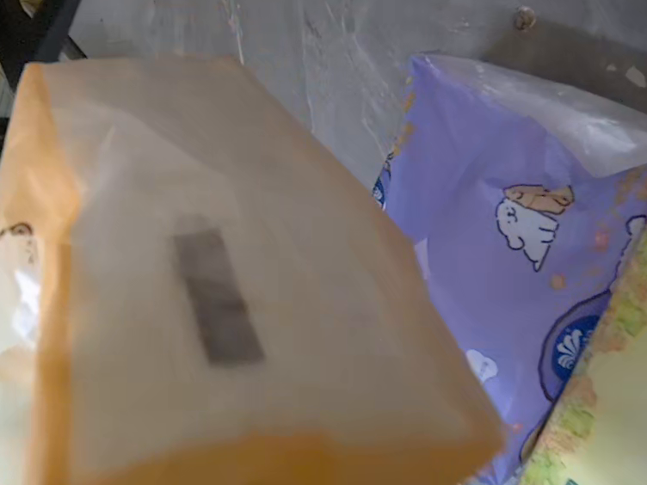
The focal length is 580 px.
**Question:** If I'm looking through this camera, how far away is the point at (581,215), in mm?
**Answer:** roughly 221 millimetres

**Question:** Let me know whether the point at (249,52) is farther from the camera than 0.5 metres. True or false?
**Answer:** false

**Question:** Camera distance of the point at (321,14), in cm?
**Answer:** roughly 33.8 centimetres

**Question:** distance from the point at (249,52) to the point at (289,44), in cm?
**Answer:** roughly 3.4 centimetres

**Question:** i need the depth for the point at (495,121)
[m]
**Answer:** roughly 0.237 metres

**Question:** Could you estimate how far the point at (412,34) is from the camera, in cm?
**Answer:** roughly 30.5 centimetres

